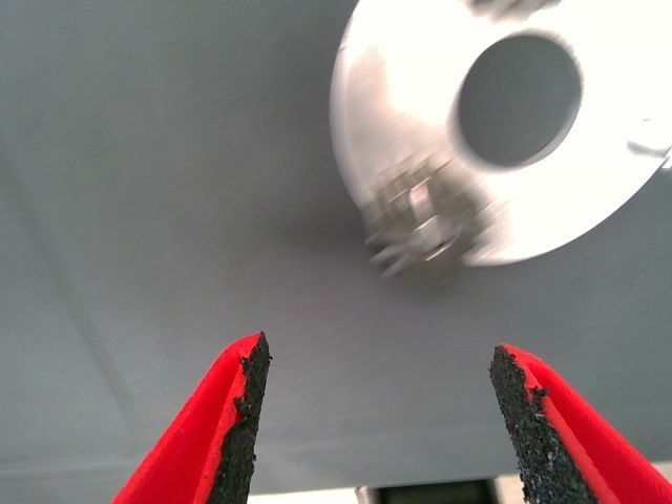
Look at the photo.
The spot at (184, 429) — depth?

6.5cm

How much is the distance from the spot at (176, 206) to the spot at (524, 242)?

14.9cm

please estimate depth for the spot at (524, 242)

17.8cm

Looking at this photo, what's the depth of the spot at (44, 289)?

18.6cm

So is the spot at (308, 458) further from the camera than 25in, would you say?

no

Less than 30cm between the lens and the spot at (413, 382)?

yes

